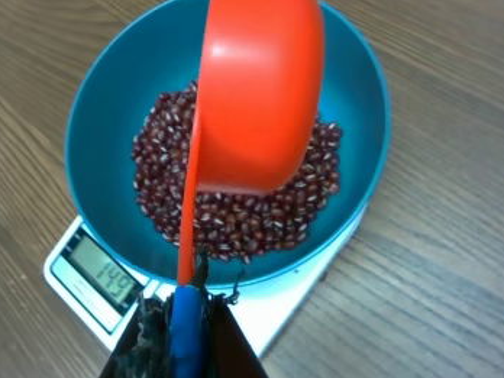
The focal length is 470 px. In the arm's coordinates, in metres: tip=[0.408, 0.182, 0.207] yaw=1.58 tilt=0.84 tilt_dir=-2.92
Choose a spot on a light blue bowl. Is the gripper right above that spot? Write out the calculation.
Light blue bowl: pixel (145, 67)
Going straight down, the gripper lands at: (279, 340)
Offset right in the image ~ -0.069 m
Offset up in the image ~ 0.159 m
Image right, in the arm's axes = (cos(yaw), sin(yaw)) = (cos(1.58), sin(1.58)) = (-0.009, 1.000)
Image up, in the arm's axes = (-sin(yaw), cos(yaw)) = (-1.000, -0.009)
Move = offset right * image right + offset up * image up = -0.069 * (-0.009, 1.000) + 0.159 * (-1.000, -0.009) = (-0.158, -0.070) m
Target = tip + move = (0.408, 0.182) + (-0.158, -0.070) = (0.250, 0.112) m
Distance to move = sqrt((-0.158)**2 + (-0.070)**2) = 0.173 m
Lined up (within 0.02 m)? 0.173 >= 0.02, so no
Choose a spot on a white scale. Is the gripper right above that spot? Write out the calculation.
White scale: pixel (93, 280)
Going straight down, the gripper lands at: (279, 340)
Offset right in the image ~ -0.122 m
Offset up in the image ~ 0.037 m
Image right, in the arm's axes = (cos(yaw), sin(yaw)) = (cos(1.58), sin(1.58)) = (-0.009, 1.000)
Image up, in the arm's axes = (-sin(yaw), cos(yaw)) = (-1.000, -0.009)
Move = offset right * image right + offset up * image up = -0.122 * (-0.009, 1.000) + 0.037 * (-1.000, -0.009) = (-0.036, -0.122) m
Target = tip + move = (0.408, 0.182) + (-0.036, -0.122) = (0.372, 0.060) m
Distance to move = sqrt((-0.036)**2 + (-0.122)**2) = 0.127 m
Lined up (within 0.02 m)? 0.127 >= 0.02, so no
